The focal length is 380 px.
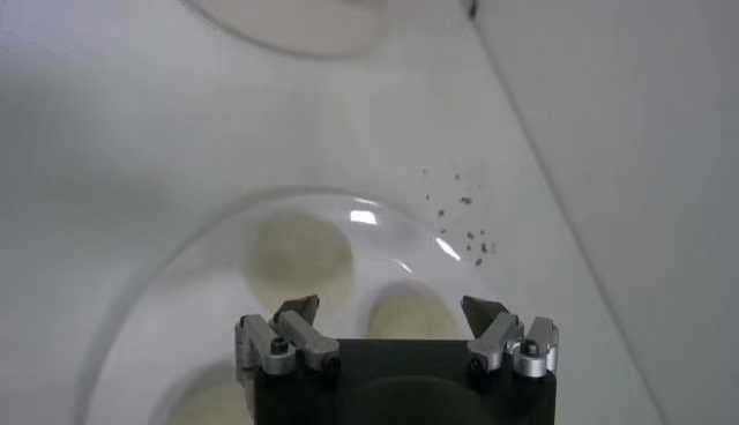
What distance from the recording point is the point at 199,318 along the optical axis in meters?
0.263

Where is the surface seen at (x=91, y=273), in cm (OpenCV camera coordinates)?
(-19.2, 3.8, 25.8)

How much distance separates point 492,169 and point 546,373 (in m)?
0.344

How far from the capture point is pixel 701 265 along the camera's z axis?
0.365m

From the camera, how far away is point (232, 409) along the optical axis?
0.242 m

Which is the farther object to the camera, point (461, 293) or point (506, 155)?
point (506, 155)

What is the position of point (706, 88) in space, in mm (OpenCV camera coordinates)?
(305, -118, 349)

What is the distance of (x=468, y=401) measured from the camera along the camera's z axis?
13.0cm

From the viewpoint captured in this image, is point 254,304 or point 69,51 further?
point 69,51

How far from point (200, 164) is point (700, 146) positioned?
45.4cm

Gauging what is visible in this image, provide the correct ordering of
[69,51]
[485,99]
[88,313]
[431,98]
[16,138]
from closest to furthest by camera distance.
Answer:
[88,313], [16,138], [69,51], [431,98], [485,99]

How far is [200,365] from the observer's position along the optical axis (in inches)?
10.04

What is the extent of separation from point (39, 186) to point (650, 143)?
0.538 metres

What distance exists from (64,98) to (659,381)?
0.621 meters

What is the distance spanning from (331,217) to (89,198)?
0.588ft

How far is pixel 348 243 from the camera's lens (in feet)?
1.085

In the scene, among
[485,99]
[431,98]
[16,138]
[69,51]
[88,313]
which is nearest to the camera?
[88,313]

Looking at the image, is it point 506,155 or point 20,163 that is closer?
point 20,163

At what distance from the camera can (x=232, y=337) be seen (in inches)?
10.69

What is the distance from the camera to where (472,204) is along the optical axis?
425 millimetres

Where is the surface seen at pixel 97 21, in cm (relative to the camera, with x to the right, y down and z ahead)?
(-24.4, -17.2, 33.5)

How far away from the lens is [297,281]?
0.305 meters

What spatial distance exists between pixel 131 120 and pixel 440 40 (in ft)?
1.304
